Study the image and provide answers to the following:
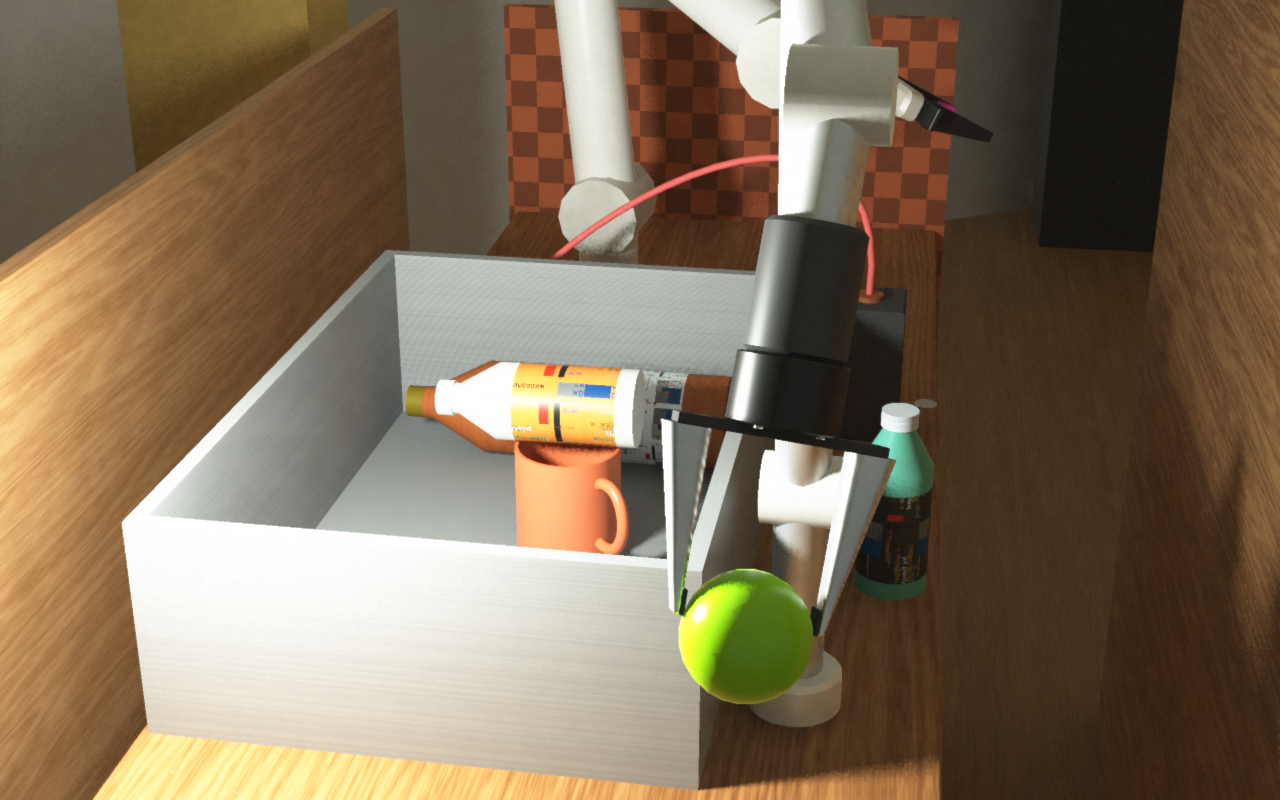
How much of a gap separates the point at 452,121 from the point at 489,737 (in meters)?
3.114

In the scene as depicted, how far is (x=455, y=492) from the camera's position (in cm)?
163.8

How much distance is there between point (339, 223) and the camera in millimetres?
2195

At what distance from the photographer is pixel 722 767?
124.4 centimetres

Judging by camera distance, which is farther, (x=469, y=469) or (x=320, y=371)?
(x=469, y=469)

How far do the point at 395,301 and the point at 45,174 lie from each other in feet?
7.742

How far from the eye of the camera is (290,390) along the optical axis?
148.5cm

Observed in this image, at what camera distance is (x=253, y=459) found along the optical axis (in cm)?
141.3

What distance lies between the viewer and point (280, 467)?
147.4 cm

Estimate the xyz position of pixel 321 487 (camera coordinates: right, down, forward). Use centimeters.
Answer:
(-28.3, 7.8, 157.9)

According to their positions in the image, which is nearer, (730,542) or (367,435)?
(730,542)

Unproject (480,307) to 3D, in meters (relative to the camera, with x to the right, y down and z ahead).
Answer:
(-0.157, -0.091, 1.752)

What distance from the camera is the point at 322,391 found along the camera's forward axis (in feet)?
5.132

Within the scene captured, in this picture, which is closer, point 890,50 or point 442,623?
point 890,50

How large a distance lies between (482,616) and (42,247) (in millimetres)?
530

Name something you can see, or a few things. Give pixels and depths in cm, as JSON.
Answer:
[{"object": "bottle", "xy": [899, 513], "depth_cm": 143.0}]

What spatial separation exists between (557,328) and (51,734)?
0.598 meters

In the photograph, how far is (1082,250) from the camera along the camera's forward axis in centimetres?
468.1
